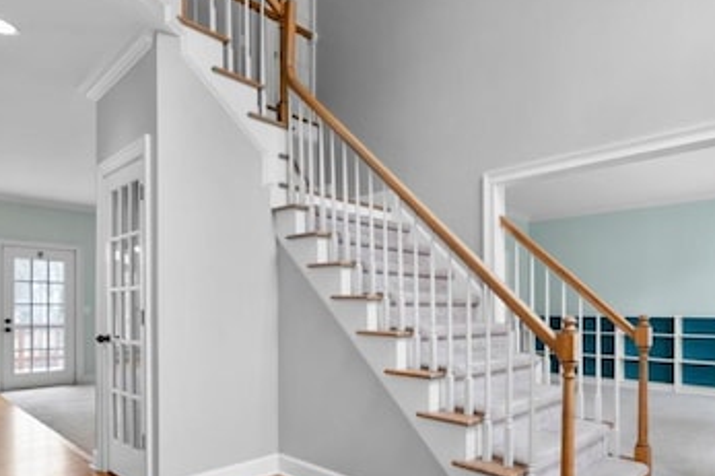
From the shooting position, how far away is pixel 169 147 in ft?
10.2

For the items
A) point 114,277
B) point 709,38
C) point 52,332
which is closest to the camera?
point 709,38

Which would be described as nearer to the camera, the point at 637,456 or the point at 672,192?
the point at 637,456

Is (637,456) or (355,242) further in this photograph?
(355,242)

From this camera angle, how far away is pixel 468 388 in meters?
2.07

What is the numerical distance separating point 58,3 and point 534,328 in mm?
2855

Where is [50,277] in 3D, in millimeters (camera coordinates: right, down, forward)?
(-4330, 693, 8215)

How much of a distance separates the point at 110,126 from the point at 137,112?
480mm

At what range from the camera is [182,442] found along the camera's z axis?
289 centimetres

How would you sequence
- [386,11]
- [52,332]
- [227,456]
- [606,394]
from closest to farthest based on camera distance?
[227,456], [386,11], [606,394], [52,332]

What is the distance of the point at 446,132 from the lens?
3633 mm

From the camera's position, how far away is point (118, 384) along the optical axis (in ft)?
11.3

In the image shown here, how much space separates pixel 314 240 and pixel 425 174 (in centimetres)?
109

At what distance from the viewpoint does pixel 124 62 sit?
3.47 m

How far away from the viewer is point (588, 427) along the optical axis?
2438mm

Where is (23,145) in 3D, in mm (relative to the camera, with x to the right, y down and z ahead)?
(-2999, -776, 5490)

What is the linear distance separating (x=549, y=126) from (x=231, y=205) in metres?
2.01

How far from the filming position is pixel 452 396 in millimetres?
2221

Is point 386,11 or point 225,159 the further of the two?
point 386,11

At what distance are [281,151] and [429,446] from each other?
2.17 metres

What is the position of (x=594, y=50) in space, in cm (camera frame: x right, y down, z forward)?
(141, -108, 285)

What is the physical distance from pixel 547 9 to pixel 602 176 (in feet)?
8.86

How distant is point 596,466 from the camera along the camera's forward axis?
2325 millimetres
